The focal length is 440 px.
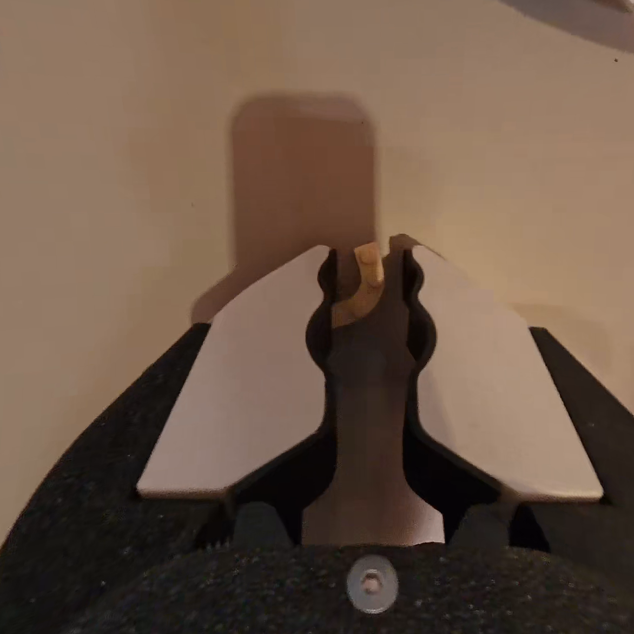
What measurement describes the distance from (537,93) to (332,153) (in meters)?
0.072

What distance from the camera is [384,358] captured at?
153mm

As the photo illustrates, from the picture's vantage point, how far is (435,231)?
144 mm

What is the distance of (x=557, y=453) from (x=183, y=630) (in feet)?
0.181

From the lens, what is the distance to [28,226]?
159 mm

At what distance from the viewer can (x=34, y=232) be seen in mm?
159

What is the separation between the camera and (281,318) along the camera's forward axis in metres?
0.098

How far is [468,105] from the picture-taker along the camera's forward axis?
0.446ft

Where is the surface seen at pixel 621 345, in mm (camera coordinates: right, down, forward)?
(108, 10, 142)

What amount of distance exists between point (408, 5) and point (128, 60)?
94 millimetres

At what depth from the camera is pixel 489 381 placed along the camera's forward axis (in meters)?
0.079

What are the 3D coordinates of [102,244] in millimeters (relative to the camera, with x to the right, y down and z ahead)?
(-71, -26, 158)

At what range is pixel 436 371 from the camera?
0.082m

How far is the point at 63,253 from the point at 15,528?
115mm

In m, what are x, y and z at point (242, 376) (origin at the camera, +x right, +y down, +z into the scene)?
(-0.013, 0.010, 0.085)

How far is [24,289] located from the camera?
163mm
